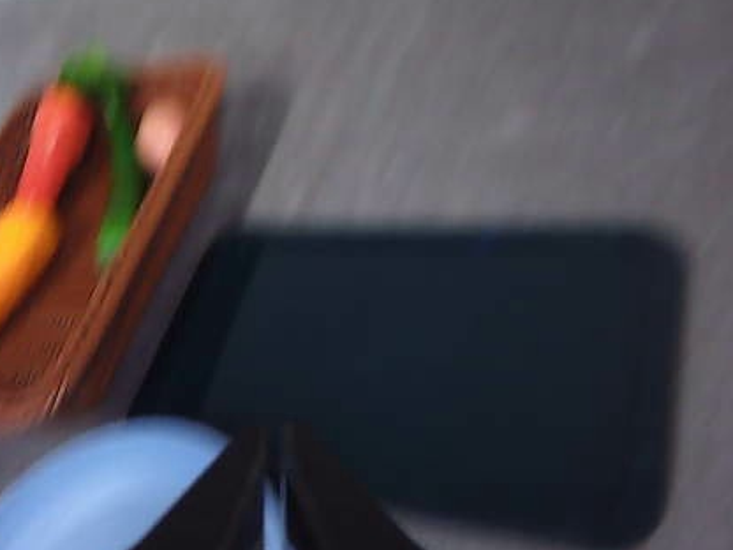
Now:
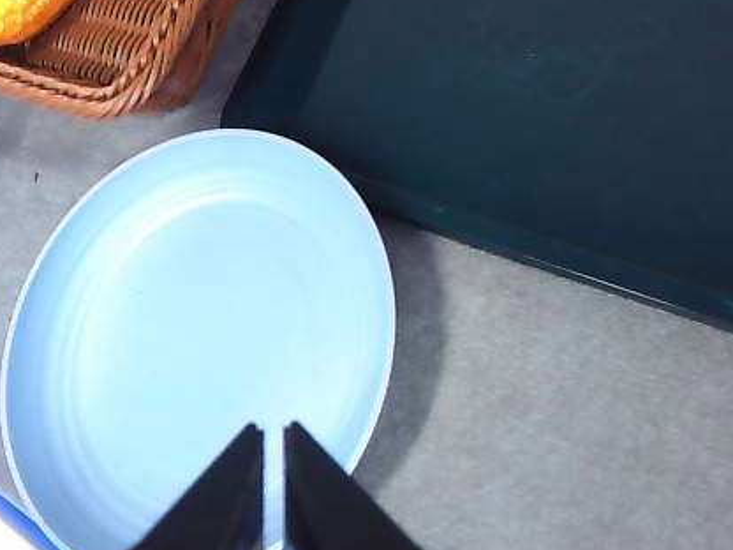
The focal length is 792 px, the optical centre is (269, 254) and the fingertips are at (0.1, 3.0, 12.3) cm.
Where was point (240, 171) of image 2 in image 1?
[149, 458]
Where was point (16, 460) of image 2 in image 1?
out of view
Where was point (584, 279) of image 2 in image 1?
[450, 521]
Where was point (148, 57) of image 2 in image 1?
[59, 373]
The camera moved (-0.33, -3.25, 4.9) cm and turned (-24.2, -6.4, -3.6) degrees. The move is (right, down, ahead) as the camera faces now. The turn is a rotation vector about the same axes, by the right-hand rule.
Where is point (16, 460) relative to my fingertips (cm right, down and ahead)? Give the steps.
Match in image 1: out of view, so can't triangulate
Estimated depth: about 35.4 cm
Right of the camera = (x - centre x) * depth / focal length = (16 - 269) * 35.4 / 792 = -11.3 cm
Down from the camera = (y - centre y) * depth / focal length = (460 - 254) * 35.4 / 792 = 9.2 cm
Offset = (right, down, depth) - fingertips = (-11.3, 9.2, 35.4) - (0.1, 3.0, 12.3) = (-11.4, 6.2, 23.1) cm
Would closing now pinch that exact spot? no
